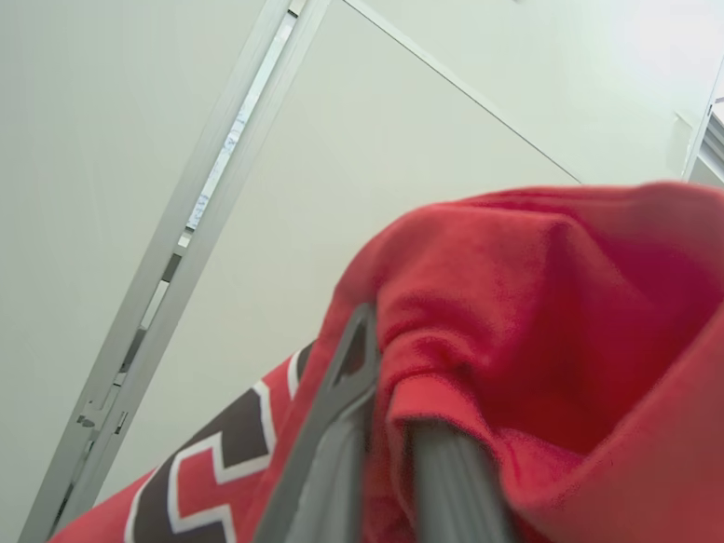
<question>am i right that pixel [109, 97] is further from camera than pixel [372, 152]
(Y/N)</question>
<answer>N.</answer>
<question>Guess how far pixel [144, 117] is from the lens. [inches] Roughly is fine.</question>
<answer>Approx. 26 in.</answer>
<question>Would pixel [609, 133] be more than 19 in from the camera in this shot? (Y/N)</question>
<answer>Y.</answer>
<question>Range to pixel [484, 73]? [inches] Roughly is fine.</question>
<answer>Approx. 35 in.</answer>
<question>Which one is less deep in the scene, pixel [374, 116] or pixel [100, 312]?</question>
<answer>Pixel [100, 312].</answer>
